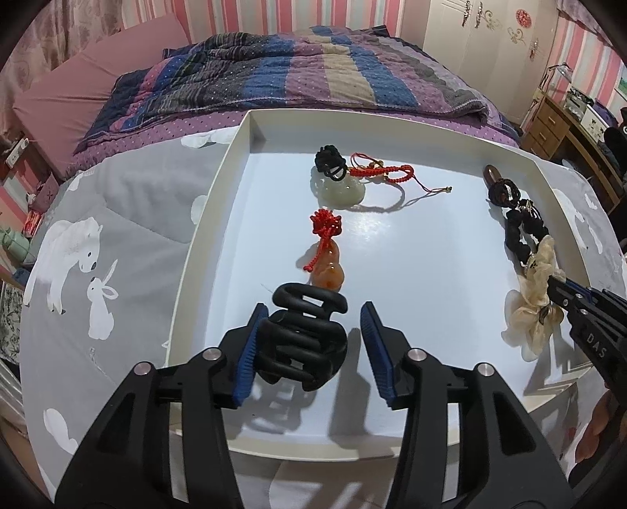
[INFO] point column 180, row 296 depth (from camera) (inches): 4.1
[INFO] distance from camera to point column 508, row 206 (inches): 6.7
[INFO] Euclidean point column 180, row 296–point column 403, row 213 (inches): 6.2
[INFO] point column 312, row 64-point column 484, row 246 closer to camera: point column 484, row 246
[INFO] estimated 3D distance, point column 319, row 51 to point column 484, row 246 (inches): 54.3
[INFO] point column 319, row 51 vs point column 144, row 176 nearer: point column 144, row 176
